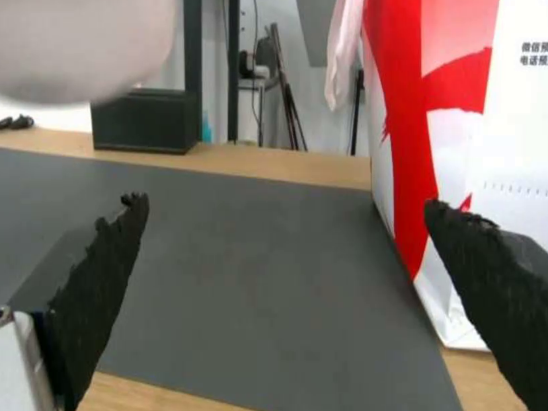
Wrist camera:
<question>Give me the range from the camera to the point near (x=472, y=97). [millimetres] Just the number.</question>
<answer>215</answer>
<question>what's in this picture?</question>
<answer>a gripper's two dark jaws reach over a grey mat on a wooden table, with a red and white bag or package standing on the right.</answer>
<question>Estimate the distance between the camera and the spot at pixel (x=45, y=188). [millimetres] Just the number.</question>
<answer>493</answer>
<question>What's the z-distance of the spot at pixel (x=422, y=173) from the camera in millimetres? Just the number.</question>
<answer>249</answer>
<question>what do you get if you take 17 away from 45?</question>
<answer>45 minus 17 is 28.</answer>
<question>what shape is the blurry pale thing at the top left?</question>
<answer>rounded, like a blob</answer>
<question>If I'm looking through this camera, how far away is the spot at pixel (x=402, y=124) in millimetres? Just the number.</question>
<answer>266</answer>
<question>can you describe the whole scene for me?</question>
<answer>a dark grey mat lies on a light wooden table, with a red and white bag-like item standing on the right and a blurry pale pinkish shape in the upper left. two dark, rough-edged gripper jaws come in from the sides. behind the table there's a black frame and some cluttered equipment against a pale background.</answer>
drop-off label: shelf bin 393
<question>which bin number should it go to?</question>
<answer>it should go to bin 393.</answer>
